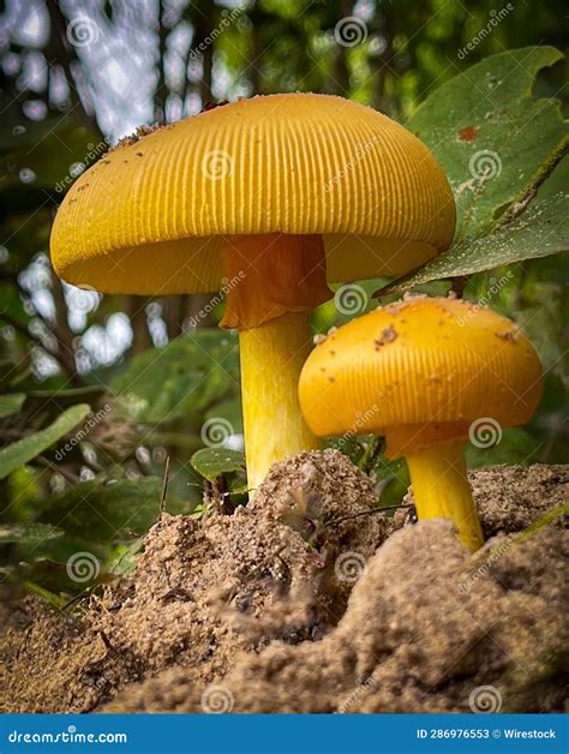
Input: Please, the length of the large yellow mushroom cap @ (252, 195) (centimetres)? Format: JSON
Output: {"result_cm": 8}
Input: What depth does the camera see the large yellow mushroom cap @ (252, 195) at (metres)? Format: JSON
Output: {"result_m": 0.26}
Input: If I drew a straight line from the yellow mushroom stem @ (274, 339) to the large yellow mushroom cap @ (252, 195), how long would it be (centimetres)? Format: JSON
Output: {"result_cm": 4}
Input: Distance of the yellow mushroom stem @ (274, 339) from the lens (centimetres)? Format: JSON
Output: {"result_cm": 29}
